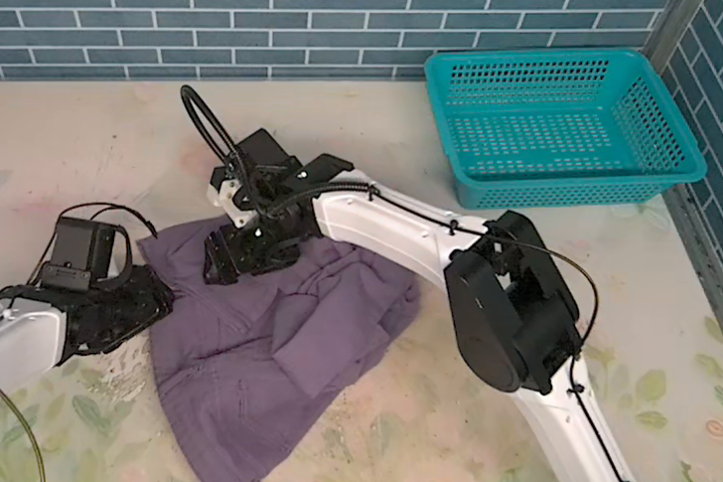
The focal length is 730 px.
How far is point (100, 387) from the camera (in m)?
0.90
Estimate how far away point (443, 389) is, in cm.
90.1
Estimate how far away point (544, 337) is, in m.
0.61
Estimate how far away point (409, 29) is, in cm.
119.1
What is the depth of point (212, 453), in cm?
81.3
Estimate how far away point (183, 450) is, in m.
0.82
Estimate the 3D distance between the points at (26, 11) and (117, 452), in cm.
68.1
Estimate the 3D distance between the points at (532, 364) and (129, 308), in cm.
43.7
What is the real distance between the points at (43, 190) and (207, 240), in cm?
32.7
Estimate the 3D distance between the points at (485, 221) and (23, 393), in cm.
60.4
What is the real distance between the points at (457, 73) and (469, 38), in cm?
9.5
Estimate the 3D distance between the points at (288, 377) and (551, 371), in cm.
31.5
